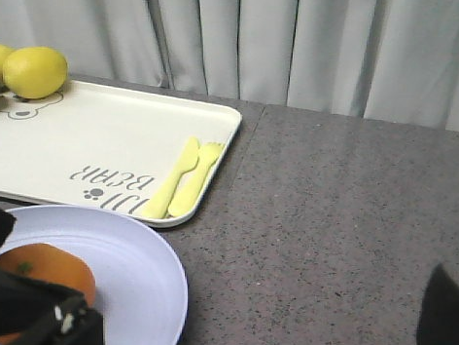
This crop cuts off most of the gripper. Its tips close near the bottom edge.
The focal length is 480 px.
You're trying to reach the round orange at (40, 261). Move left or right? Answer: left
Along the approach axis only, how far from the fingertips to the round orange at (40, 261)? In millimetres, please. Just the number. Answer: 189
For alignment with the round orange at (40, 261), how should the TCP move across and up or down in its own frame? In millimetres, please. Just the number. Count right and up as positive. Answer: [-143, -83]
